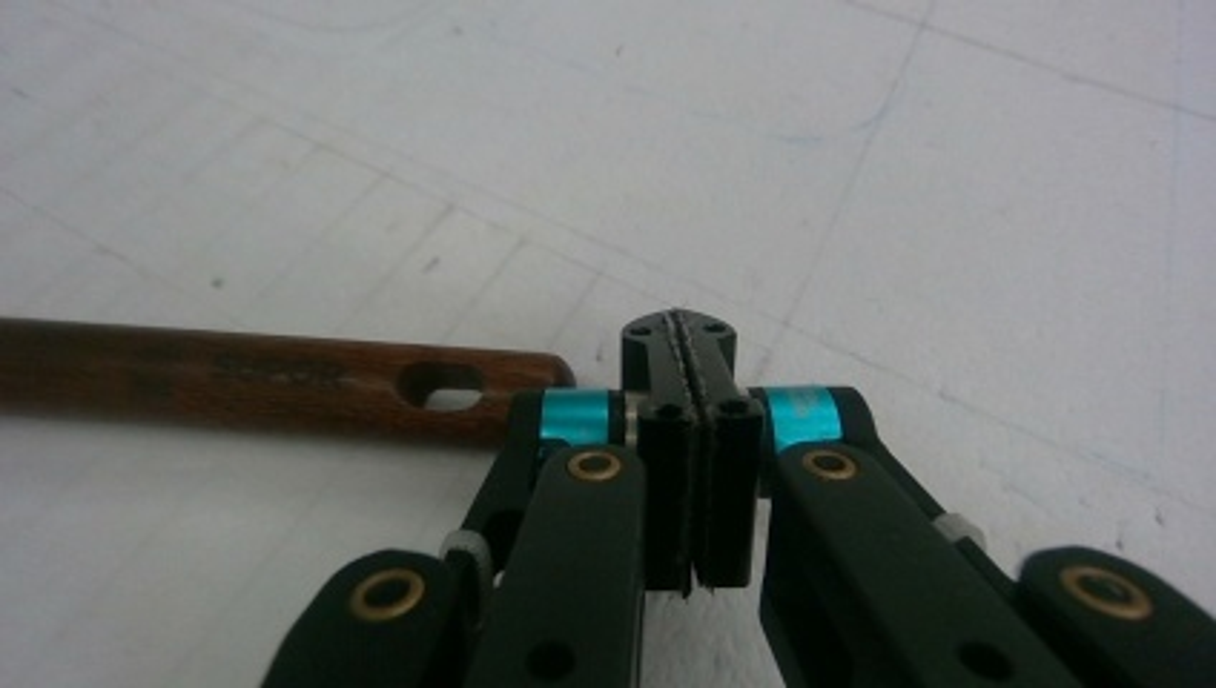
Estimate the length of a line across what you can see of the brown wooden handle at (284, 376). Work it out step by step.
Physical size: about 1.7 cm
Edges: (281, 432), (287, 337)
Size in pixels = sqrt((287 - 281)^2 + (432 - 337)^2) = 95 px
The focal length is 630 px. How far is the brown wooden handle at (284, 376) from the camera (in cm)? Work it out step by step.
Depth = focal length * physical size / size in pixels = 630 * 1.7 / 95 = 11.3 cm
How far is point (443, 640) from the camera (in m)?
0.05
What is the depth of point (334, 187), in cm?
14.5
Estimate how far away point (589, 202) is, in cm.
14.6
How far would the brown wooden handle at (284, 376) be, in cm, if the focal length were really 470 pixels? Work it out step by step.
Depth = focal length * physical size / size in pixels = 470 * 1.7 / 95 = 8.4 cm
